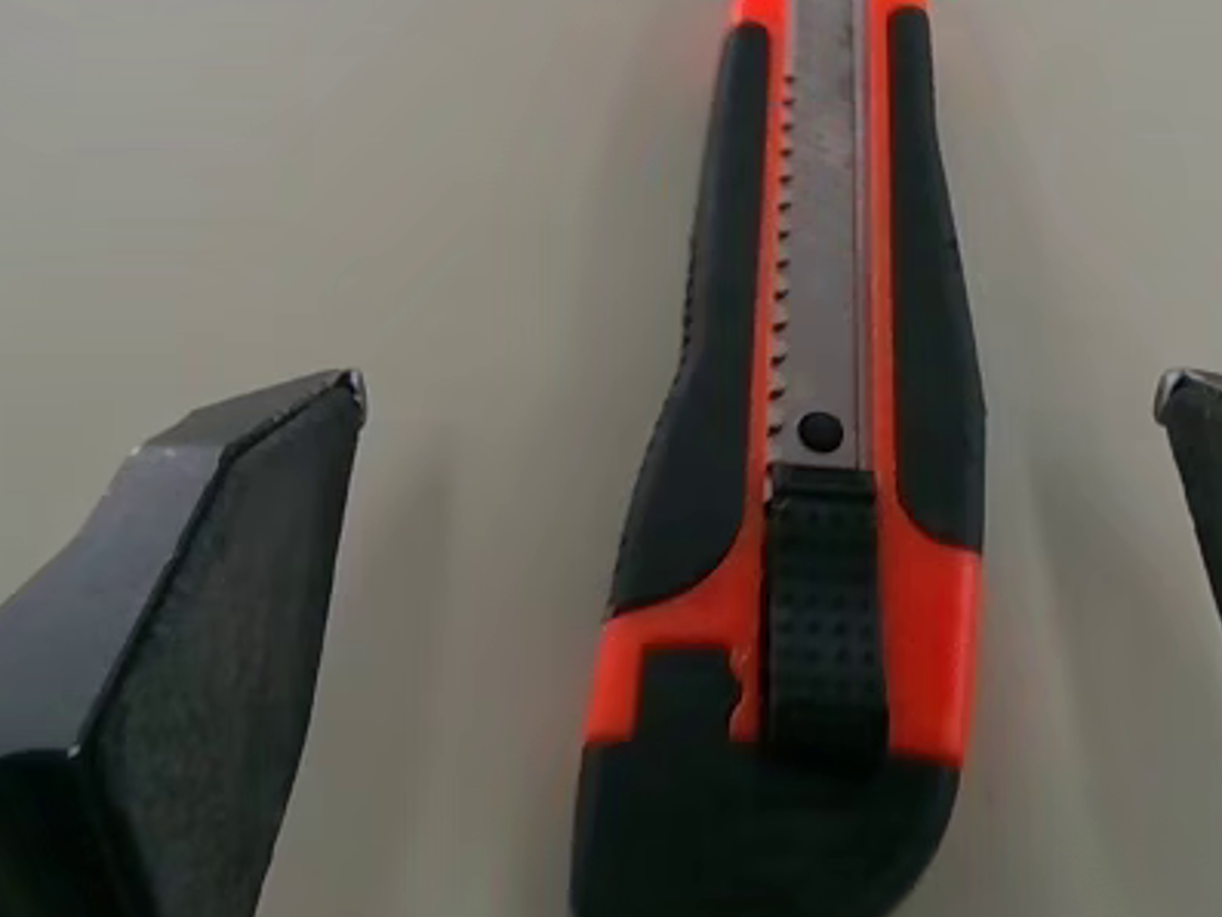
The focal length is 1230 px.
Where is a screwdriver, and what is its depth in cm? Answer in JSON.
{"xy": [786, 638], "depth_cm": 10.6}
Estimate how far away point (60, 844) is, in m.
0.060
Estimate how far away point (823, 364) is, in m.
0.123
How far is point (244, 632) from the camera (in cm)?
7.5
